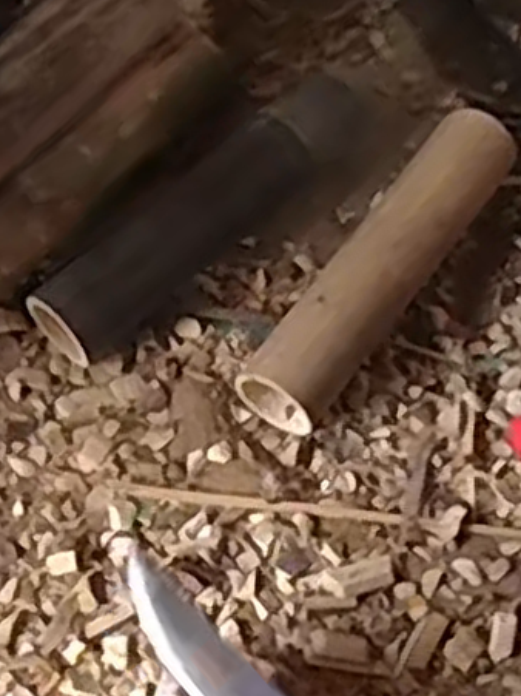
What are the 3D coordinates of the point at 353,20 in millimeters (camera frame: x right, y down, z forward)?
(72, -255, 841)

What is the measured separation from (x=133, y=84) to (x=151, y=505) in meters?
0.28

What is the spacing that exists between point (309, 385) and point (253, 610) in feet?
0.45

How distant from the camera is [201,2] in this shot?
82.5cm

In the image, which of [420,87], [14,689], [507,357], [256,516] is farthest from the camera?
[420,87]

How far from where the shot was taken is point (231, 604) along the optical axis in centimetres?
61.4

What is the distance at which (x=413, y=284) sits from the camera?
26.78 inches

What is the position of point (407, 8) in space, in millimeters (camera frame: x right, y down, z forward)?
(112, -261, 832)

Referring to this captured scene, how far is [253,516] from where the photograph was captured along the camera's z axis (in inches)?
25.07

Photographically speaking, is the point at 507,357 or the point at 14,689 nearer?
the point at 14,689

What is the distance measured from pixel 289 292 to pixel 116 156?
14.8cm

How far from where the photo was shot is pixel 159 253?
69.4cm

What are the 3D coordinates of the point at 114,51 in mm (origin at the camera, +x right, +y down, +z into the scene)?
(-98, -197, 705)

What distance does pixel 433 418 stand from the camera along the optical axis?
2.210ft

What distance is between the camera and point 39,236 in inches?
26.40

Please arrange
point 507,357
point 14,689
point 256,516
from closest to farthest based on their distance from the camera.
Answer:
point 14,689
point 256,516
point 507,357

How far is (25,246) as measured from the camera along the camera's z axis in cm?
66.7

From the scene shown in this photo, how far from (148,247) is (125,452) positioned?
0.14 meters

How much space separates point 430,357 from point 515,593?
160mm

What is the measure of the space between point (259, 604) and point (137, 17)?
1.289ft

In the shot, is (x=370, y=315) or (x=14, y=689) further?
(x=370, y=315)

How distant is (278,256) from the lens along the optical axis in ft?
2.40

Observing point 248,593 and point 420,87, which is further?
point 420,87
